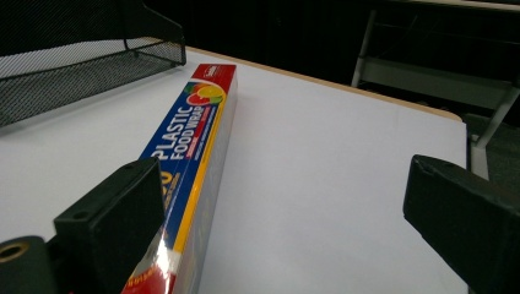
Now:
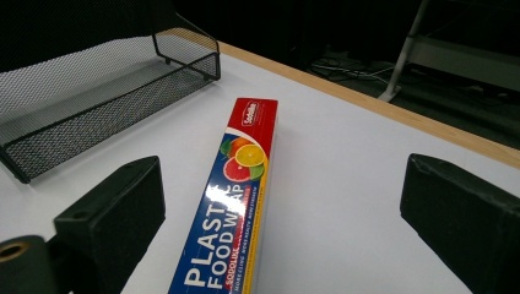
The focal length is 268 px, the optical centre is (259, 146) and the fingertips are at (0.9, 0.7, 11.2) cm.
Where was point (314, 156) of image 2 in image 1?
[271, 112]
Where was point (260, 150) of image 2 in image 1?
[219, 89]
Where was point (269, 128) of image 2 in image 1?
[227, 78]
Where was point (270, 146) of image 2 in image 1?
[228, 87]
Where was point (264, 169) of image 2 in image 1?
[222, 99]
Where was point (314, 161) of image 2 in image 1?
[271, 115]
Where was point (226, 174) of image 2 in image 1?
[188, 102]
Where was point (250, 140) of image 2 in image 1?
[211, 83]
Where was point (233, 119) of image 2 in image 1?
[196, 74]
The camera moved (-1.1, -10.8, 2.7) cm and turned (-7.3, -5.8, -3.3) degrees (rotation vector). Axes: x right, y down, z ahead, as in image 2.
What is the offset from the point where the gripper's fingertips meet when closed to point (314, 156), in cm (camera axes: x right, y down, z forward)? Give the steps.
Same point in image 1: (271, 112)
Lens distortion: small
With the camera's turn undone = (271, 112) rotated by (7.3, 5.8, 3.3) degrees = (302, 78)
Shift in y = 78 - 156 = -78 px
Pixels from centre = 78 - 146 = -68 px
Depth = (focal length × move down - pixels from centre × move ahead) / shift = (268 × (-10.8) - (-68) × 2.7) / (-78) = (-2894.4 - (-183.6)) / (-78) = -2710.8 / (-78) = 34.8 cm
Right of the camera = (x - centre x) × depth / focal length = (314 - 259) × 34.8 / 268 = 7.1 cm
Down from the camera = (y - centre y) × depth / focal length = (156 - 146) × 34.8 / 268 = 1.3 cm
From the fingertips = (right, down, depth) - fingertips = (7.1, 1.3, 34.8) - (0.9, 0.7, 11.2) = (6.2, 0.6, 23.6) cm
Between the fingers? no
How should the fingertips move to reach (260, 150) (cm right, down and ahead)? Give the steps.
Same point in image 1: (219, 89)
Lens distortion: small
With the camera's turn undone = (219, 89) rotated by (7.3, 5.8, 3.3) degrees = (250, 51)
Shift in y = 51 - 150 = -99 px
Pixels from centre = 51 - 146 = -95 px
Depth = (focal length × move down - pixels from centre × move ahead) / shift = (268 × (-10.8) - (-95) × 2.7) / (-99) = (-2894.4 - (-256.5)) / (-99) = -2637.9 / (-99) = 26.6 cm
Right of the camera = (x - centre x) × depth / focal length = (260 - 259) × 26.6 / 268 = 0.1 cm
Down from the camera = (y - centre y) × depth / focal length = (150 - 146) × 26.6 / 268 = 0.4 cm
From the fingertips = (right, down, depth) - fingertips = (0.1, 0.4, 26.6) - (0.9, 0.7, 11.2) = (-0.8, -0.3, 15.4) cm
Between the fingers? no
